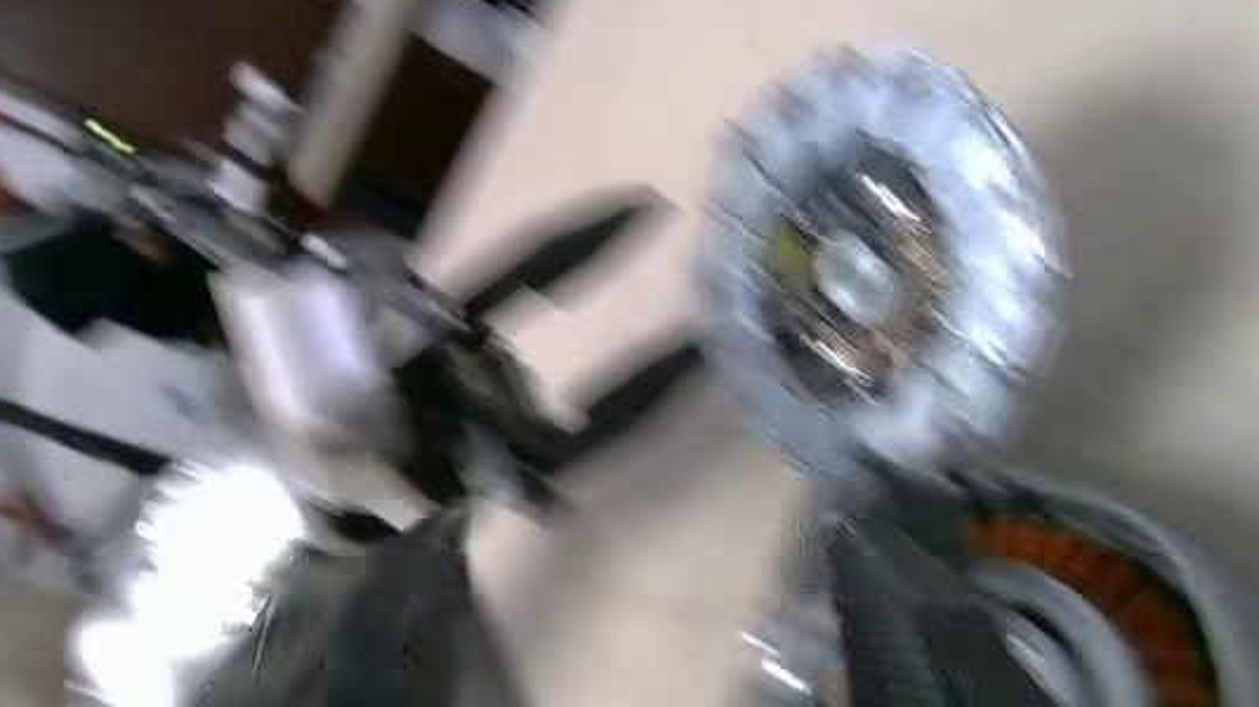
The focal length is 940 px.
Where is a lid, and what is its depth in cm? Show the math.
Position in the image: (880, 262)
Edge pixels: (866, 53), (894, 465)
Apparent size = √((894 − 866)² + (465 − 53)²) = 413 px
True size ≈ 7.6 cm
Distance from the camera = focal length × true size ÷ apparent size = 940 × 7.6 ÷ 413 = 17.3 cm
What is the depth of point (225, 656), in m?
0.278
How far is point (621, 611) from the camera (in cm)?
31.0
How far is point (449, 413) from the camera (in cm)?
24.7
